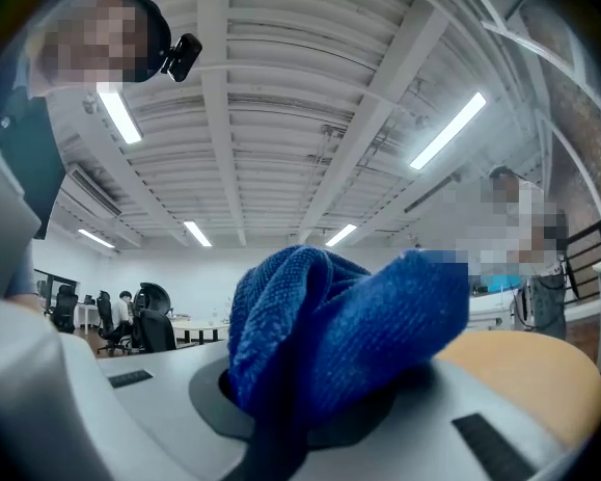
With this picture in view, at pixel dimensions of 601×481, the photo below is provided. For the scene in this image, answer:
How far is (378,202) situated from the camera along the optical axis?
122.96 inches

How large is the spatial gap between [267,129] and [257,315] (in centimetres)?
207.2

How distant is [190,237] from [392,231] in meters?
5.60

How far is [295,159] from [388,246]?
3.89 meters

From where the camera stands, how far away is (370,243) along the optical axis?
14.248 feet

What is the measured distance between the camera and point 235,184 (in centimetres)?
216.6

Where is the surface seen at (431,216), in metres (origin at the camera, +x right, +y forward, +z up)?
(3.253, 3.240, 0.629)

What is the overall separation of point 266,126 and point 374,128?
1.18 metres

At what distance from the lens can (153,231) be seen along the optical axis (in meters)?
3.08

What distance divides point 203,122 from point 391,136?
2.34m

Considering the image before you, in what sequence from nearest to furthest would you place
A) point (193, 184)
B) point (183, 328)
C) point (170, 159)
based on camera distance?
point (183, 328)
point (170, 159)
point (193, 184)

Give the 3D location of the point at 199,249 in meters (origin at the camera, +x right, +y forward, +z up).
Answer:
(-2.518, 3.507, -0.213)

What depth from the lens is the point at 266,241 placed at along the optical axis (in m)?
3.95

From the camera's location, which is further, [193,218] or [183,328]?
[193,218]

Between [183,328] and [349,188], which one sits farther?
[349,188]

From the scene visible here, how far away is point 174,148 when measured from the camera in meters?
1.55

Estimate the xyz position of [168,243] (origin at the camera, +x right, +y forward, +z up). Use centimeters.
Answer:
(-341.9, 334.5, -4.4)

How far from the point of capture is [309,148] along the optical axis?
6.303ft

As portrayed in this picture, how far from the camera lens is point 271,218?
339.6 centimetres

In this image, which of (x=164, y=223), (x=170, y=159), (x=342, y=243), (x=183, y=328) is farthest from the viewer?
(x=342, y=243)

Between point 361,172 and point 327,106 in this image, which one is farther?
point 361,172

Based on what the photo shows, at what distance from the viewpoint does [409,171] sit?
2295 mm

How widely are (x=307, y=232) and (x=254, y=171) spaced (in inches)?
71.36
